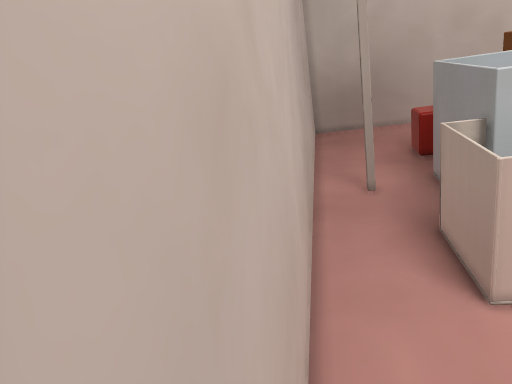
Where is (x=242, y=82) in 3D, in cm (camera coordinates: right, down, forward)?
(-1.2, -9.4, 33.9)

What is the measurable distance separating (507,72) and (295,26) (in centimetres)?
65.3

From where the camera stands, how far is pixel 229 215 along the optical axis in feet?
0.844

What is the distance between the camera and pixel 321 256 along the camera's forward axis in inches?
42.70

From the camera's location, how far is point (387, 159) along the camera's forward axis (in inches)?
72.92

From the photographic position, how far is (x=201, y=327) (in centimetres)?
18.8

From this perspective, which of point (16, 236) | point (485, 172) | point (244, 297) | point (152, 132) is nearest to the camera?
point (16, 236)

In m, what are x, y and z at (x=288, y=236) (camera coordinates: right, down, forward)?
(0.047, 0.065, 0.578)

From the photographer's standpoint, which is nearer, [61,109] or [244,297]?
[61,109]

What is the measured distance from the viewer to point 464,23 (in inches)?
90.48

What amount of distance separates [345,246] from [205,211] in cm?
96.2

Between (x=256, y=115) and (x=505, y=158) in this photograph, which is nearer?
(x=256, y=115)

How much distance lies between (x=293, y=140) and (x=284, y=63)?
6.03 inches

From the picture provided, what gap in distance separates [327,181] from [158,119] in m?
1.555

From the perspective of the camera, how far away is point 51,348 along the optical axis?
0.297 ft

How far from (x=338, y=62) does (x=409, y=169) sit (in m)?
1.078

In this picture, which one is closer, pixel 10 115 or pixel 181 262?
pixel 10 115

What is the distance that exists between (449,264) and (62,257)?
40.04 inches

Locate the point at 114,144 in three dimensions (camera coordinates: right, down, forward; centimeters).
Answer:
(-4.5, -1.5, 12.5)

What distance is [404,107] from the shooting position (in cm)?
250.2

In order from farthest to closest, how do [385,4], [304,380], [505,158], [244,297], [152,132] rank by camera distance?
[385,4] > [505,158] > [304,380] > [244,297] > [152,132]

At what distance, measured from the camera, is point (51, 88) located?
0.098m

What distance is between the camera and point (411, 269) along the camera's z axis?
0.962 meters
